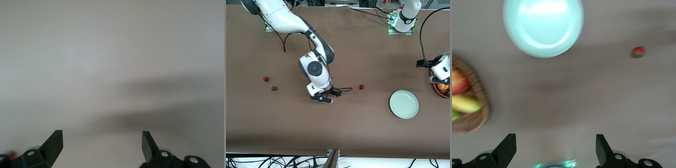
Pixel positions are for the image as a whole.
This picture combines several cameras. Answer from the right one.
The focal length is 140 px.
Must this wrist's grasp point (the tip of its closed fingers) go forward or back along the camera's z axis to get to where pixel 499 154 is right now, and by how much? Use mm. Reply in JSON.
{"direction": "back", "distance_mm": 50}

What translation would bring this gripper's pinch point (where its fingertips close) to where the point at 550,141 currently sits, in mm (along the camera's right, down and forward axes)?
(-47, 165, 383)

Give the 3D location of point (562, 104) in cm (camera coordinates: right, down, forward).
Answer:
(-0.8, 6.9, 48.6)

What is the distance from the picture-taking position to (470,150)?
0.529m

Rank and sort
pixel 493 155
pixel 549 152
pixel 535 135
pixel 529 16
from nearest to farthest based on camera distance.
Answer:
1. pixel 493 155
2. pixel 529 16
3. pixel 535 135
4. pixel 549 152

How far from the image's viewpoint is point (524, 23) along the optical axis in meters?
0.368

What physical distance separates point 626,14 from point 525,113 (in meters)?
0.453

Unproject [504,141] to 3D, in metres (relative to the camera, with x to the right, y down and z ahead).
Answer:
(-0.059, 0.054, 0.131)

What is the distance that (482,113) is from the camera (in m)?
0.448

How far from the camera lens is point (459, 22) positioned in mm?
361

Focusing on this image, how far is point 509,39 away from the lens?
38.7 cm

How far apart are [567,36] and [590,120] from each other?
31.5 cm

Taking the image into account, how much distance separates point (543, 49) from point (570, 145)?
0.400 metres

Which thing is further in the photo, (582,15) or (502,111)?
(502,111)

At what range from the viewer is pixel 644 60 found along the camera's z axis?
449 millimetres

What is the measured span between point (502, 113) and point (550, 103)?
0.175 meters

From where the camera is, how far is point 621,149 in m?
0.598

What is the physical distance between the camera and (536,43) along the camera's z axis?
39.1 centimetres

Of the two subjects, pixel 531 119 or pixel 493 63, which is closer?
pixel 493 63

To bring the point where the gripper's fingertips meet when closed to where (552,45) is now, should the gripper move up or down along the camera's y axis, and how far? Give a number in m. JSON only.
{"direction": "up", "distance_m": 0.179}

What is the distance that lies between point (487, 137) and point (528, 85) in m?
0.271

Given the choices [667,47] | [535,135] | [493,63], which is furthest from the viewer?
[535,135]

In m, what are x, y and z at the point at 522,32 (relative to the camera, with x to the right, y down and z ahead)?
(-0.117, -0.148, 0.375)

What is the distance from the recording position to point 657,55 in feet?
1.463

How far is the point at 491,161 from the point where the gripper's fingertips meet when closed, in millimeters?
79

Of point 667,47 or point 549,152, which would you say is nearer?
point 667,47

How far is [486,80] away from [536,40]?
0.675 feet
